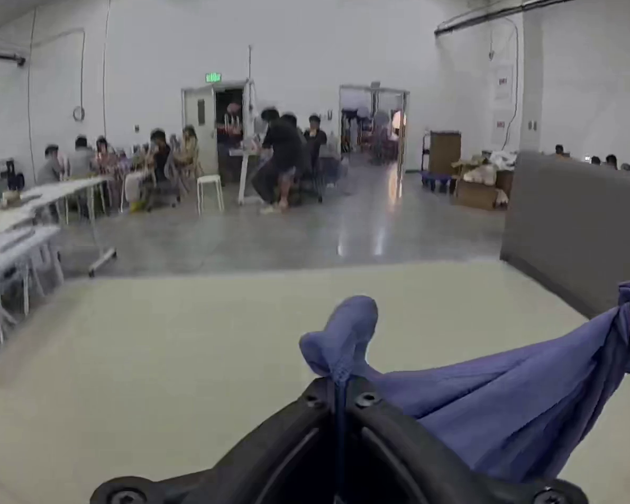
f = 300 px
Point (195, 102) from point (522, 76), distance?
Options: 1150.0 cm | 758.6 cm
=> 758.6 cm
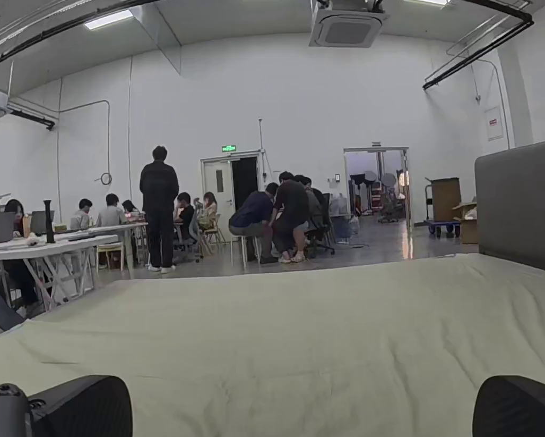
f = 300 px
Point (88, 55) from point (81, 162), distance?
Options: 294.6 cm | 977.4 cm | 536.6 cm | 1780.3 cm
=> 294.6 cm
